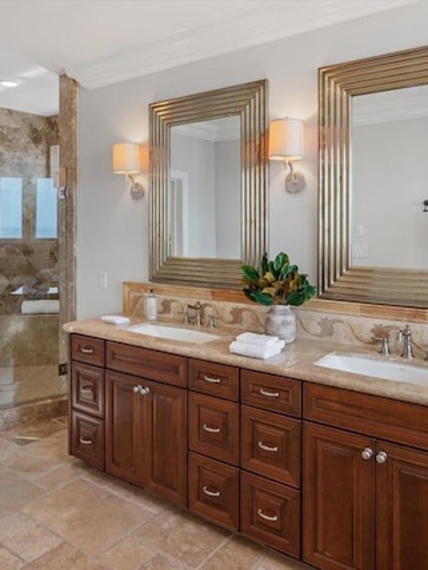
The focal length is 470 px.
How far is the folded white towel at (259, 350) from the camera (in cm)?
216.0
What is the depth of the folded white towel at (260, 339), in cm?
223.2
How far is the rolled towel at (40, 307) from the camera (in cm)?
426.2
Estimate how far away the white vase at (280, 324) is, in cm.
245.7
